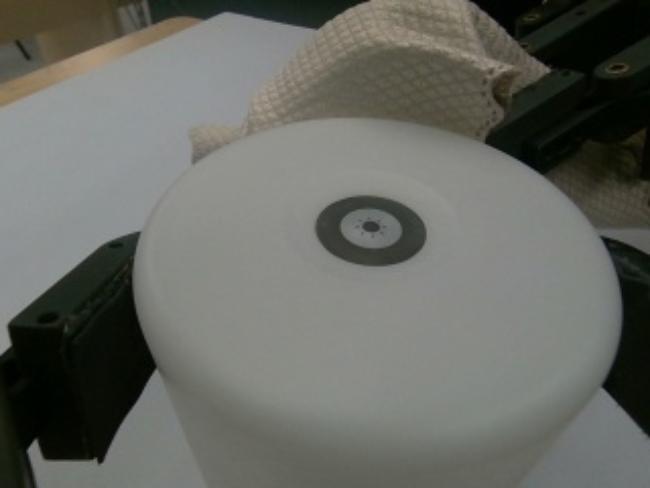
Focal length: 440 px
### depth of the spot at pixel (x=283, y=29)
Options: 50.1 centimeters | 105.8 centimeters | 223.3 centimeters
50.1 centimeters

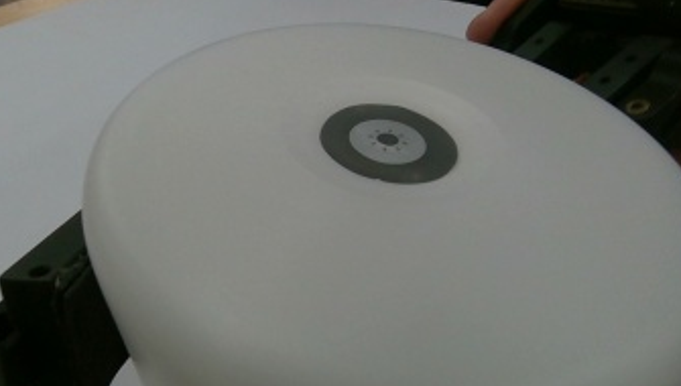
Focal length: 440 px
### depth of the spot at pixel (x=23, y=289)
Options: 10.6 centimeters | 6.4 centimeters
6.4 centimeters

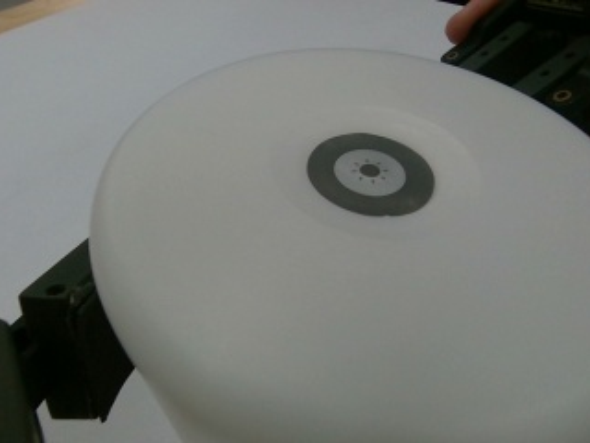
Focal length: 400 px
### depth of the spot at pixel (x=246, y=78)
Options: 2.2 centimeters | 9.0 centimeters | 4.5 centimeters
9.0 centimeters

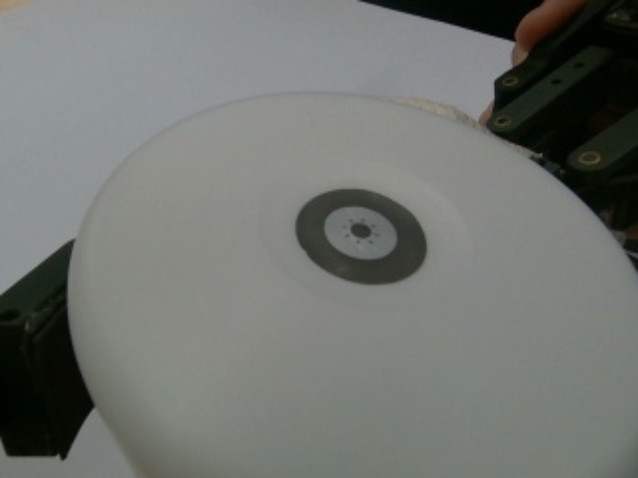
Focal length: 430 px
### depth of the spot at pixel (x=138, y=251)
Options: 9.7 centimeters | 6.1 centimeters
6.1 centimeters

